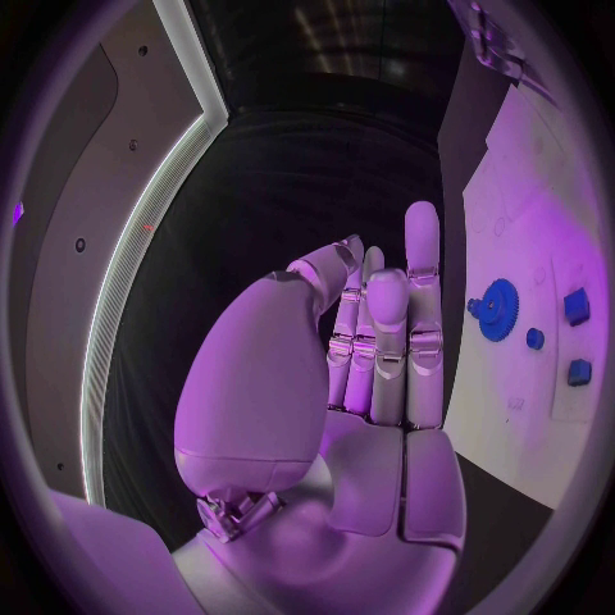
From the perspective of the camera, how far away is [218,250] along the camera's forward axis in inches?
26.52

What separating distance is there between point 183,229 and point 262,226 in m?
0.527

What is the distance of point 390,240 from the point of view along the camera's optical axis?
55.9cm

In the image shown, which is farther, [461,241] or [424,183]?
[424,183]

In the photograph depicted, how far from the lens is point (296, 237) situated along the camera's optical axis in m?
0.602

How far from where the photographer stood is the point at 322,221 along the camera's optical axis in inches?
23.57

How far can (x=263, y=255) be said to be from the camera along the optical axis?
0.615 meters

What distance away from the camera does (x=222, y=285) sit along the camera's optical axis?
629 mm

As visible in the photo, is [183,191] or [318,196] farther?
[183,191]

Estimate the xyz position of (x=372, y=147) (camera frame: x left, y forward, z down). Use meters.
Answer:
(-0.292, 0.652, -0.601)

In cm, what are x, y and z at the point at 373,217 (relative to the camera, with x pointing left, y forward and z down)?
(-22.8, 56.5, -26.0)

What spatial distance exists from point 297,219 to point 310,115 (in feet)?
2.170

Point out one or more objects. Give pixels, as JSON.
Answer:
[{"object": "gear", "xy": [497, 309]}]

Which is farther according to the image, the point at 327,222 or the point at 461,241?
the point at 327,222

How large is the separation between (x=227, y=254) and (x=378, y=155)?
752 millimetres

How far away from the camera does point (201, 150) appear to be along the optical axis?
0.975 meters

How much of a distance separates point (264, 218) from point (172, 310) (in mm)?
554

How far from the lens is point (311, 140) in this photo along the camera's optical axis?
724 mm
